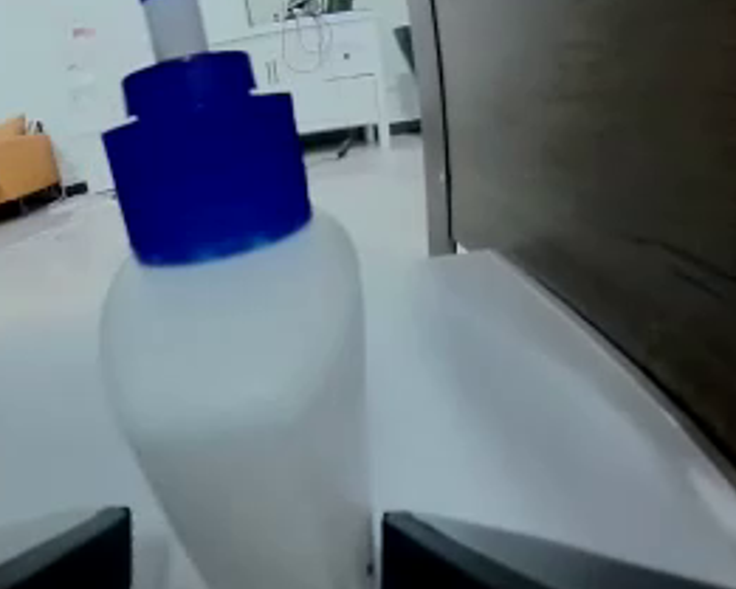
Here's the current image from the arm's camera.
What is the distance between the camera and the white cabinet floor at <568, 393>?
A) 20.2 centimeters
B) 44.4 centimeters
A
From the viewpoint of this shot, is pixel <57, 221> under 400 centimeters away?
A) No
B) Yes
B
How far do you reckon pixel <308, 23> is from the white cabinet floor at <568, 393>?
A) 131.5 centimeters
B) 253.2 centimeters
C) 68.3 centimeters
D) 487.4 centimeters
B
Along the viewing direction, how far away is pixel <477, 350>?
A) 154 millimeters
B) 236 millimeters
B
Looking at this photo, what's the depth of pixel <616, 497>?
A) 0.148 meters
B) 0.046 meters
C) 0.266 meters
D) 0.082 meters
A
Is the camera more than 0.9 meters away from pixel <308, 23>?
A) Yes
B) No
A
